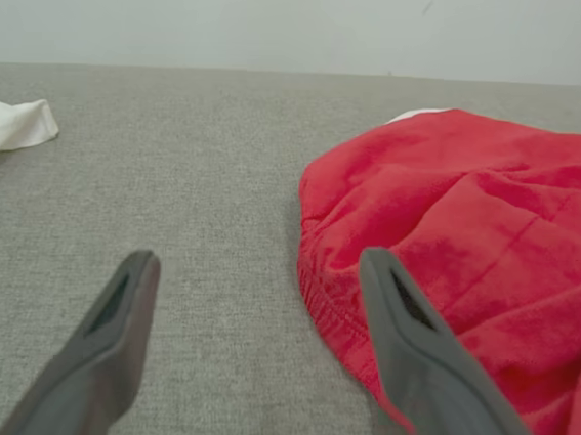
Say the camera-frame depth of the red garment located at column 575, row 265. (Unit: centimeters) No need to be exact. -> about 18 cm
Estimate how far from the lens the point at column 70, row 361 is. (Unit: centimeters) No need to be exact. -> about 7 cm
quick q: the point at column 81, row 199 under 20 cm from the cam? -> nope
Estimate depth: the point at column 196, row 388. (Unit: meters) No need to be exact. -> about 0.17 m
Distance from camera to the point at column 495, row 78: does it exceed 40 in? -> nope
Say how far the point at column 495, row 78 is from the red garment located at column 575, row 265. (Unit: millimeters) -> about 634 mm
